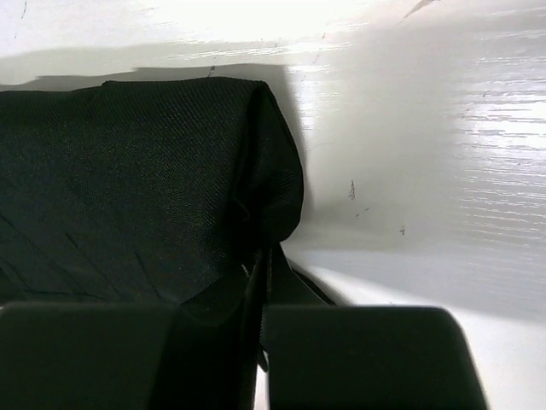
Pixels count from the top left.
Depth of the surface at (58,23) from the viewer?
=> About 11.0 centimetres from the camera.
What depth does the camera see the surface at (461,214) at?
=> Approximately 10.4 centimetres.
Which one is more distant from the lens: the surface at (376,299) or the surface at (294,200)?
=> Looks like the surface at (376,299).
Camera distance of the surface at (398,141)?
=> It's about 9.5 centimetres away.
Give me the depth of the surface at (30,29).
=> Estimated at 11.6 centimetres.
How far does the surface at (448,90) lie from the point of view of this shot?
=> I'd say 8.2 centimetres.
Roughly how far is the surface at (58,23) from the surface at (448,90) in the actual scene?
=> Best guess: 12.3 centimetres.
